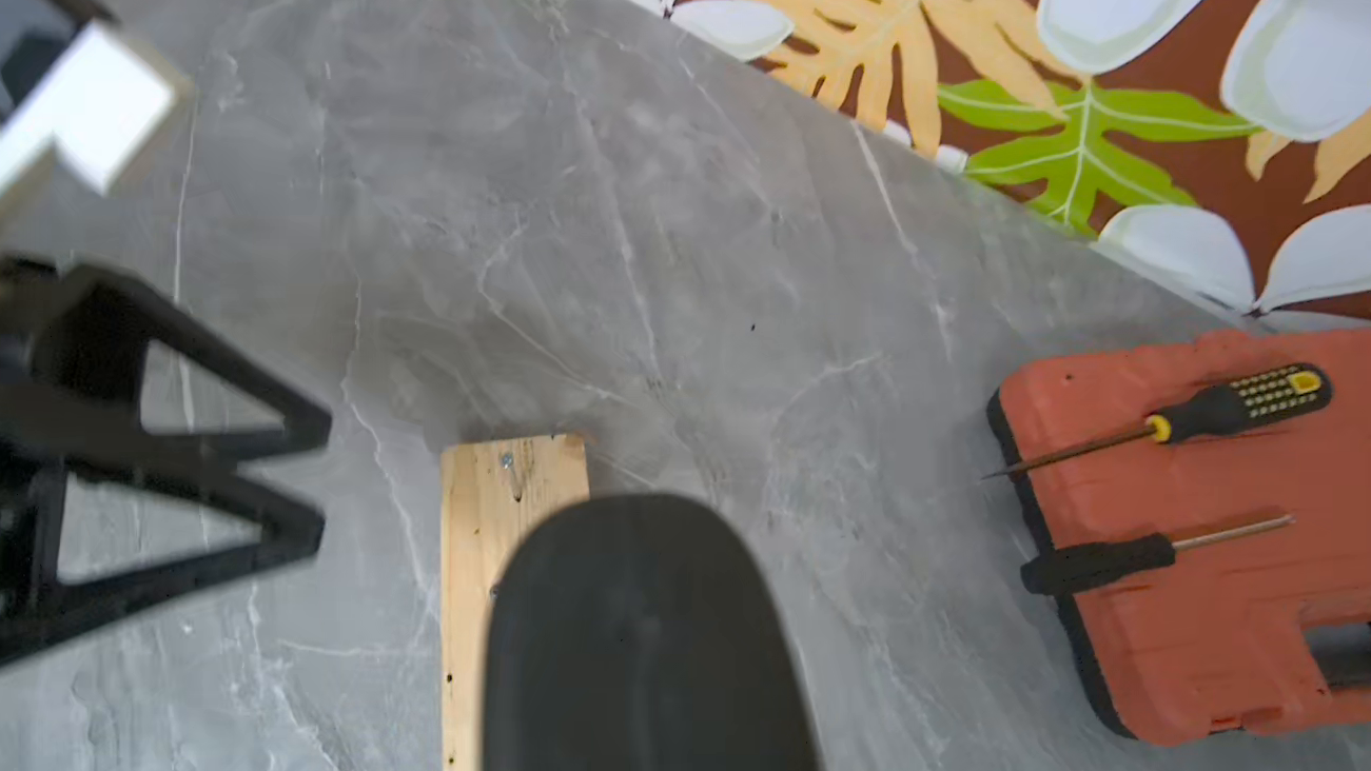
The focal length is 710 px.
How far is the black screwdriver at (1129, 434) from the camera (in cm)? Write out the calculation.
Real span: about 17.2 cm
Edge pixels: (1010, 466), (1328, 382)
Span in pixels = sqrt((1328 - 1010)^2 + (466 - 382)^2) = 329 px
Depth = focal length * real span / span in pixels = 710 * 17.2 / 329 = 37.1 cm
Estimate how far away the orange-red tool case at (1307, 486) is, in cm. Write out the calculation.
Real span: about 19.8 cm
Edge pixels: (1284, 336), (1345, 723)
Span in pixels = sqrt((1345 - 1284)^2 + (723 - 336)^2) = 392 px
Depth = focal length * real span / span in pixels = 710 * 19.8 / 392 = 35.9 cm
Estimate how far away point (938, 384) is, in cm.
46.3
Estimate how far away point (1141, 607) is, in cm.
35.0
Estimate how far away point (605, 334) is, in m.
0.468
